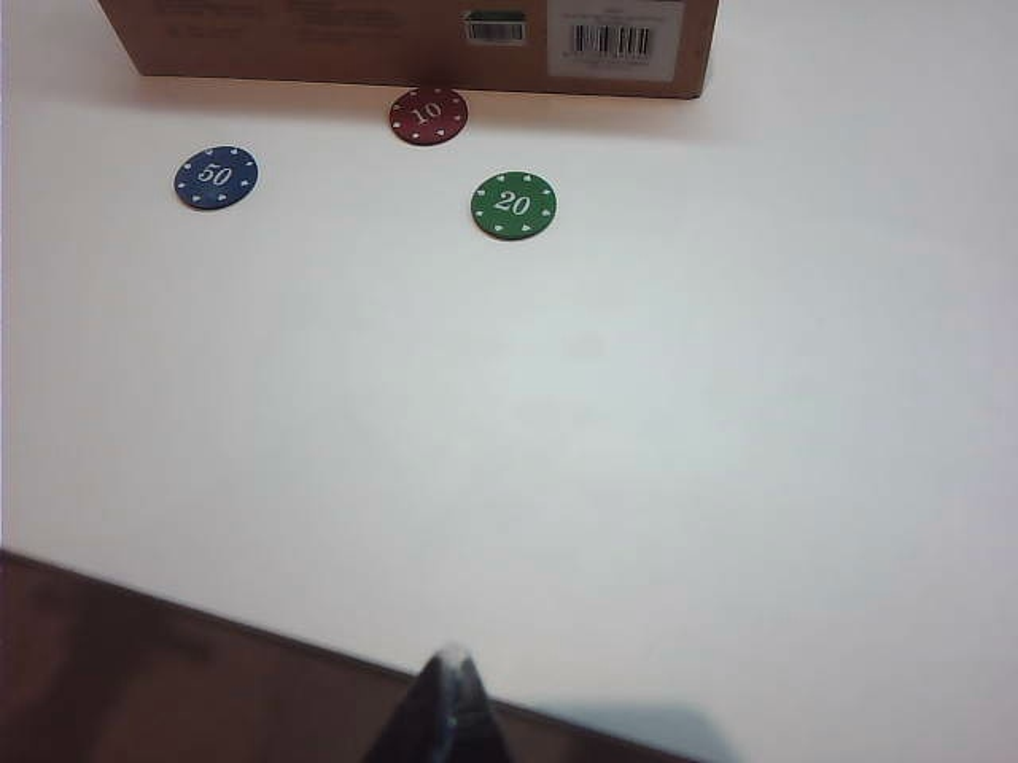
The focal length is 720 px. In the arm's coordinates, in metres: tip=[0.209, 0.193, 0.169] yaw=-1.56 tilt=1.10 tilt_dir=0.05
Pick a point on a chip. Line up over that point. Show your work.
Chip: at (217, 175)
Spot straight below the gripper: (525, 755)
Gap right in the picture ≈ -0.149 m
Gap up in the picture ≈ 0.241 m
Picture right, in the arm's axes = (cos(yaw), sin(yaw)) = (cos(-1.56), sin(-1.56)) = (0.011, -1.000)
Picture up, in the arm's axes = (-sin(yaw), cos(yaw)) = (1.000, 0.011)
Move = gap right * picture right + gap up * picture up = -0.149 * (0.011, -1.000) + 0.241 * (1.000, 0.011) = (0.239, 0.152) m
Goal = tip + move = (0.209, 0.193) + (0.239, 0.152) = (0.448, 0.345) m
Distance to move = sqrt(0.239^2 + 0.152^2) = 0.283 m
Lined up already (within 0.02 m)? 0.283 >= 0.02, so no
